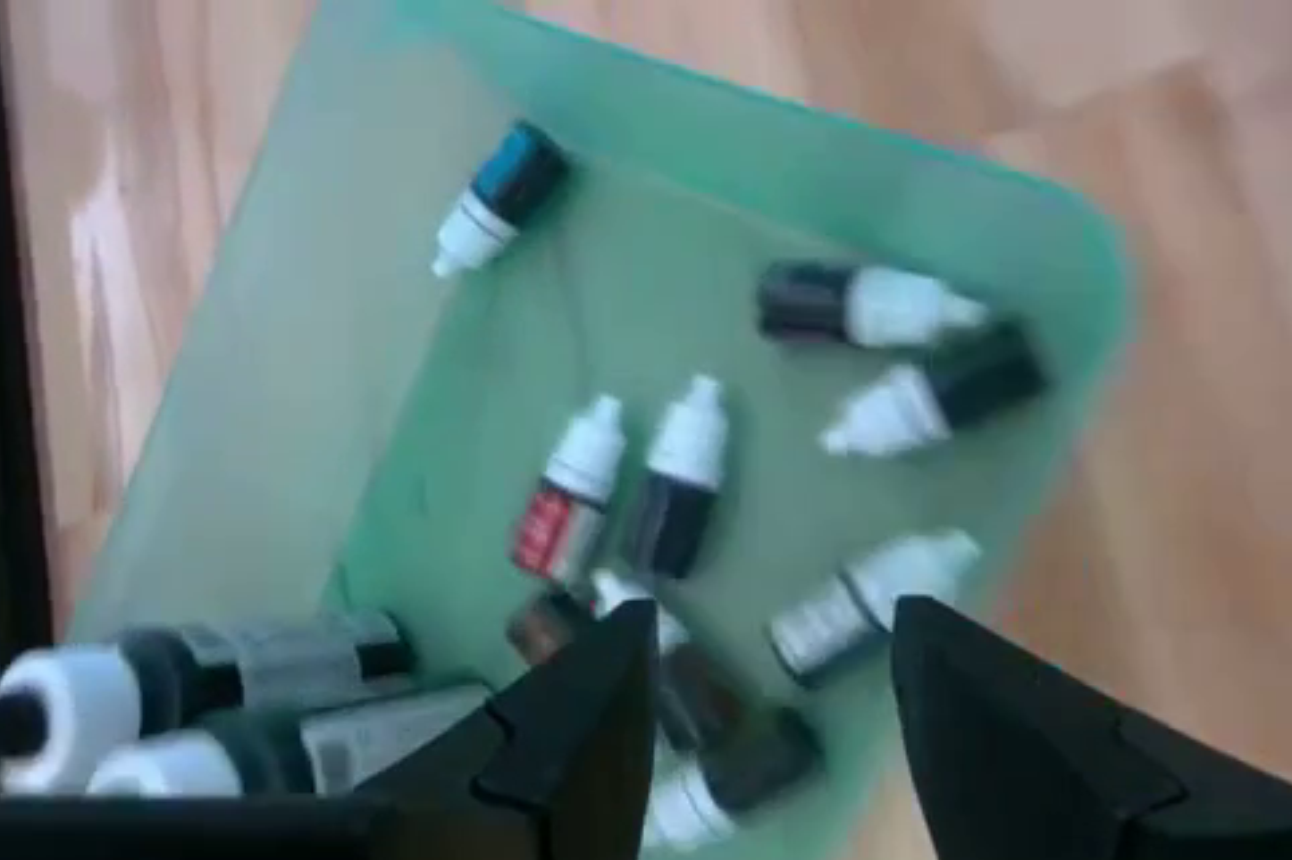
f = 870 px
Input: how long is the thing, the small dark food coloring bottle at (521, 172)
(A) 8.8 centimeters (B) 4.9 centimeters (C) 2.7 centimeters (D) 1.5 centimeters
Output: (B)
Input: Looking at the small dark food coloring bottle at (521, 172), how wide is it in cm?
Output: 1.6 centimeters
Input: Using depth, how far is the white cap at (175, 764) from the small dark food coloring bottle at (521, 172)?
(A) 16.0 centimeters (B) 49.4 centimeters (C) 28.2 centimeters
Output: (A)
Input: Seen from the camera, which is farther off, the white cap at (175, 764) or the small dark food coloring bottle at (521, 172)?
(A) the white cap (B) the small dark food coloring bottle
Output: (B)
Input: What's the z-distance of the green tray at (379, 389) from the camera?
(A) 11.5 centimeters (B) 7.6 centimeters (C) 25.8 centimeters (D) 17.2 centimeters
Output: (C)
